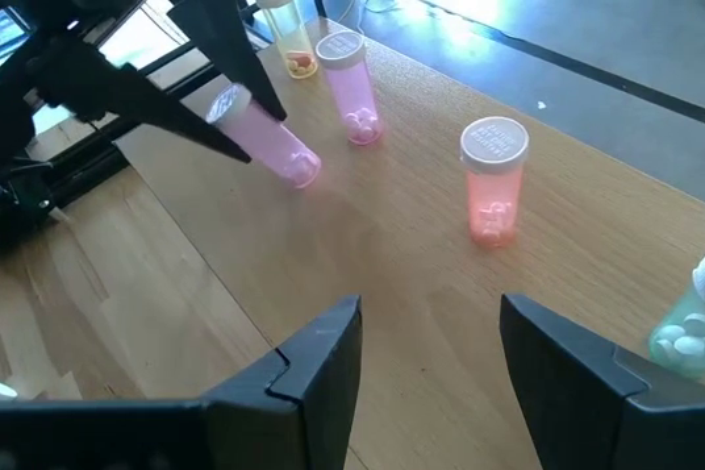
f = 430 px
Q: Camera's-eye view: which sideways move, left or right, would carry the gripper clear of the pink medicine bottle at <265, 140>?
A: Right
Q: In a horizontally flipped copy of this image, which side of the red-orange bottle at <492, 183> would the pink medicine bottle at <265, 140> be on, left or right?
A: Right
